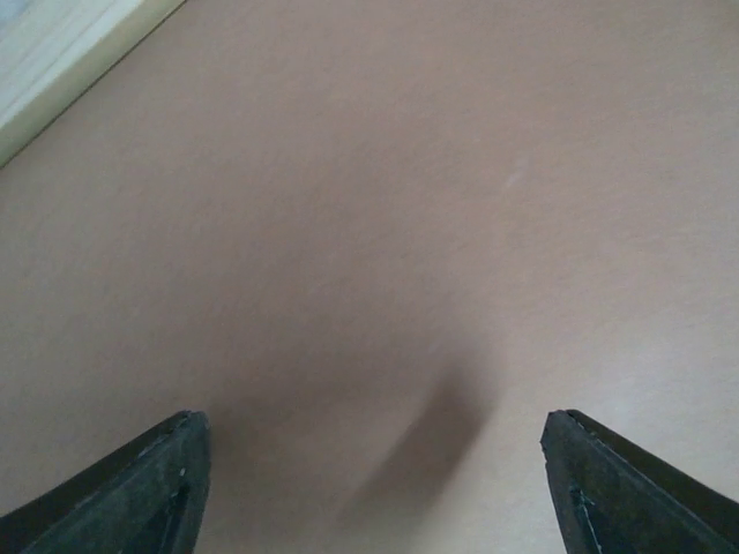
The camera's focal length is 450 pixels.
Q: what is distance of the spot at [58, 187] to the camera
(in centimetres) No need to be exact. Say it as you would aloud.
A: Eleven centimetres.
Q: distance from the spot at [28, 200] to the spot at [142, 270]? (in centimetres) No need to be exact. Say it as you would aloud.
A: Three centimetres.
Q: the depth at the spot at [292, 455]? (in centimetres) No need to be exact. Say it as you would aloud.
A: Eleven centimetres.
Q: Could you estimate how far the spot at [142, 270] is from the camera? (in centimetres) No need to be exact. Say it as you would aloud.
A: Eleven centimetres.
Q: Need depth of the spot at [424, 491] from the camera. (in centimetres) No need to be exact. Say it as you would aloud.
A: Twelve centimetres.
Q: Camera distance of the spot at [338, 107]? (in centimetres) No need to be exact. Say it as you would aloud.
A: Twelve centimetres.
